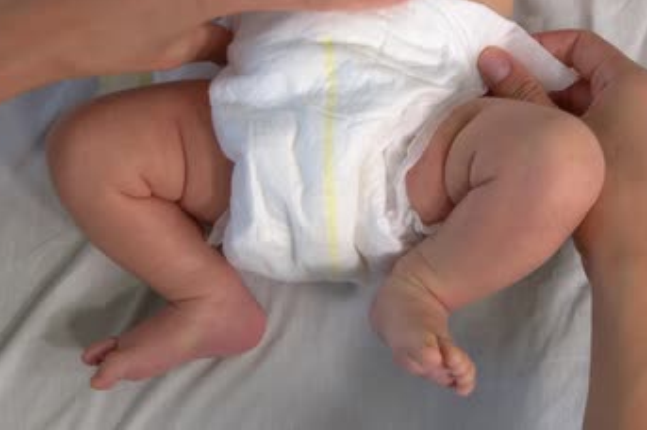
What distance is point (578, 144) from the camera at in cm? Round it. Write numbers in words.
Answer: Sixty centimetres
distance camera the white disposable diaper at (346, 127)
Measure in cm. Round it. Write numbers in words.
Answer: Sixty-two centimetres
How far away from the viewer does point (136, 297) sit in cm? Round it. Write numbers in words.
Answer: Sixty-seven centimetres
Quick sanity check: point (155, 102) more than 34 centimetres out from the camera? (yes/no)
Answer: Yes
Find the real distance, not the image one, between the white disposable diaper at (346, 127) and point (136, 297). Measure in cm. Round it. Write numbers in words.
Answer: Thirteen centimetres
